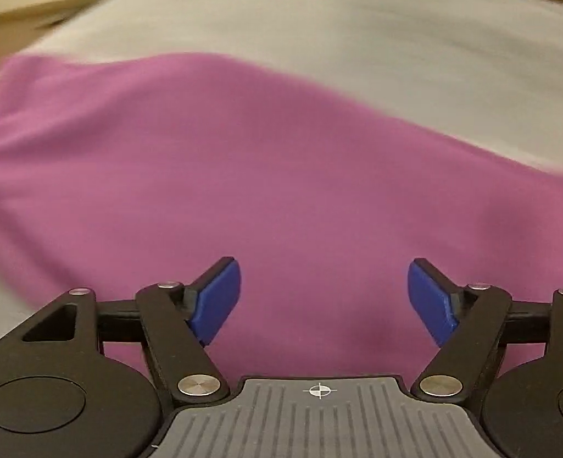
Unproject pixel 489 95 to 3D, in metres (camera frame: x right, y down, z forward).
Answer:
(0.206, -0.131, 0.358)

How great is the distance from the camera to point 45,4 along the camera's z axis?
7.903 feet

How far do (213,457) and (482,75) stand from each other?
446 mm

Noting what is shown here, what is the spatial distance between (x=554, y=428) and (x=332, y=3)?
62.4 cm

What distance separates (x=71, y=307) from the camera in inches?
3.36

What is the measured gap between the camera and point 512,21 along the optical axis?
1.532 feet

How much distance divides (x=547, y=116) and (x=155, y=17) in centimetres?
62.0

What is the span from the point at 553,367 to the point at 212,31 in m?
0.589

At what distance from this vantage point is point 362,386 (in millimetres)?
63

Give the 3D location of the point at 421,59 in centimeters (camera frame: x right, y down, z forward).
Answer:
(15.5, -19.0, 41.7)

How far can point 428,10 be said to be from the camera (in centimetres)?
50.7

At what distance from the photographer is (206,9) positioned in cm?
60.8

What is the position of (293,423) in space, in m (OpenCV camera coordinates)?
(0.001, 0.029, 0.057)

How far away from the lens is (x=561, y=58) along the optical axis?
39.5 cm

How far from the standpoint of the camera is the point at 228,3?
0.611 m

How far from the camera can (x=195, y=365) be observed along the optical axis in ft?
0.230
